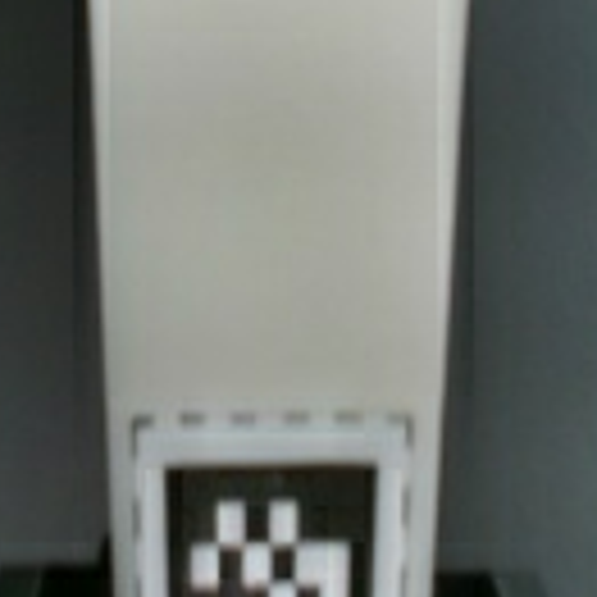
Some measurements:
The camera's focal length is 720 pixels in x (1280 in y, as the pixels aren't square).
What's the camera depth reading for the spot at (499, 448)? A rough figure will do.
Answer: 5in
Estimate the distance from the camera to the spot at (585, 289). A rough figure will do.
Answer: 5in
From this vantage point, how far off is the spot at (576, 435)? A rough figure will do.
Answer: 5in
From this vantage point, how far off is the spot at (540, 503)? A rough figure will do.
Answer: 5in
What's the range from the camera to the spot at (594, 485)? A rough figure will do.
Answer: 5in
